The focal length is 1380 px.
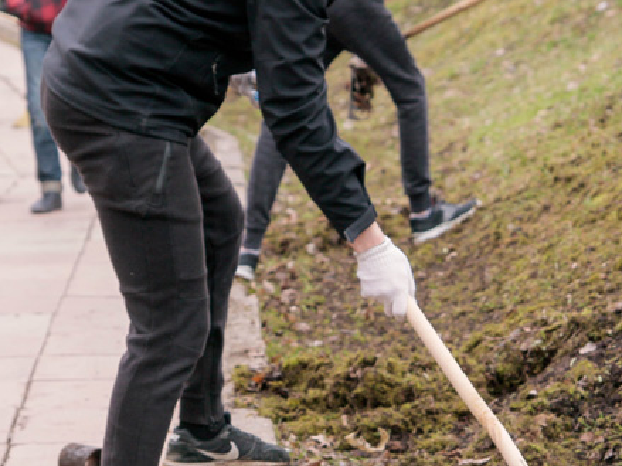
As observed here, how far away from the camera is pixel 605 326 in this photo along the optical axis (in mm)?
4431

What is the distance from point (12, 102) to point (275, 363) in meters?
9.07

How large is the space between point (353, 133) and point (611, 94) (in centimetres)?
267

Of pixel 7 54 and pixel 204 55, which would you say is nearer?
pixel 204 55

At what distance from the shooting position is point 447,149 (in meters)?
7.96

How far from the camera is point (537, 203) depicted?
5.98m

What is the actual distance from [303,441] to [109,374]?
117 centimetres

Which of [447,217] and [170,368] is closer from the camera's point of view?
[170,368]

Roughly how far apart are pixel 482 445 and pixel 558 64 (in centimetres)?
522

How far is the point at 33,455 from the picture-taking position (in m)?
4.44

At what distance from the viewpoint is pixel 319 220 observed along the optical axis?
706 cm

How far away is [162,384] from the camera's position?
3274 millimetres

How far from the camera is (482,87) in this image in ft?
30.5

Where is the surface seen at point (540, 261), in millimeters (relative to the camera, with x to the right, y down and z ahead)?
(883, 109, 5284)

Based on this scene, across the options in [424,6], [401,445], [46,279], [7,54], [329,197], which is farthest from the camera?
[7,54]

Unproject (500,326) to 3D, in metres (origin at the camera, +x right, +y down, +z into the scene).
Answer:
(0.67, 0.33, 4.82)

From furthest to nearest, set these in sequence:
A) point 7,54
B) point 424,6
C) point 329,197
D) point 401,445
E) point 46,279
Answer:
point 7,54
point 424,6
point 46,279
point 401,445
point 329,197

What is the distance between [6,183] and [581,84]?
3.86 m

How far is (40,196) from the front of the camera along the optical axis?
28.2 feet

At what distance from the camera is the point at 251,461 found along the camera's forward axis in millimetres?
3962

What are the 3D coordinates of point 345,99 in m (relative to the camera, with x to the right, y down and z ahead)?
(0.27, -1.06, 10.92)

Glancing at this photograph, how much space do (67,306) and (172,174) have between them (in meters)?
3.04
